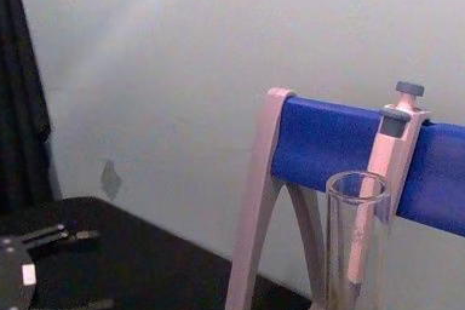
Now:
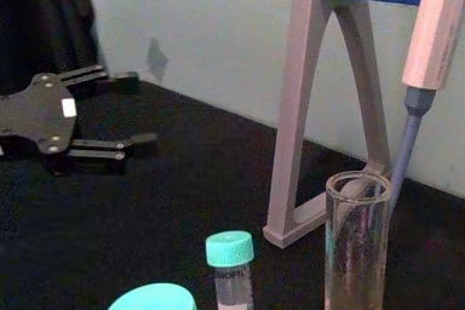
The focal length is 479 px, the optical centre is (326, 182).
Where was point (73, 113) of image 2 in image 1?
[32, 280]
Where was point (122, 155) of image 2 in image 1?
out of view
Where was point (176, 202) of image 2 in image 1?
out of view
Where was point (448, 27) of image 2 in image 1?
hidden
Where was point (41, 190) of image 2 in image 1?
out of view
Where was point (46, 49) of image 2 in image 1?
out of view
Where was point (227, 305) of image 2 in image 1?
out of view
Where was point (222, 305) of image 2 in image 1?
out of view
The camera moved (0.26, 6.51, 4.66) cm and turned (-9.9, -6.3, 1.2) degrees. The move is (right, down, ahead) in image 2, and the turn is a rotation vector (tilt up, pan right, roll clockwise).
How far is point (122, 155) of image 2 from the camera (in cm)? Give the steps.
Same point in image 1: out of view, so can't triangulate
Depth ≈ 33.1 cm
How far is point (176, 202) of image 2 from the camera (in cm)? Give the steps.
Same point in image 1: out of view, so can't triangulate
Depth ≈ 48.2 cm
